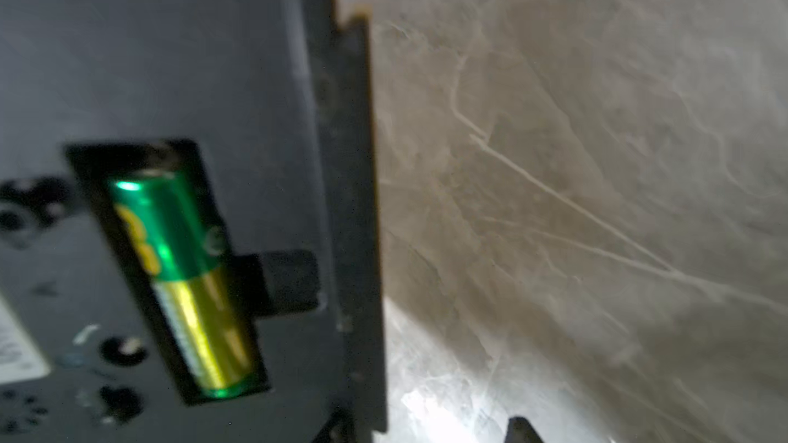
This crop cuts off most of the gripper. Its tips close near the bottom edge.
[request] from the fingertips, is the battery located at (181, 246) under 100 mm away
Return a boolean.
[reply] true
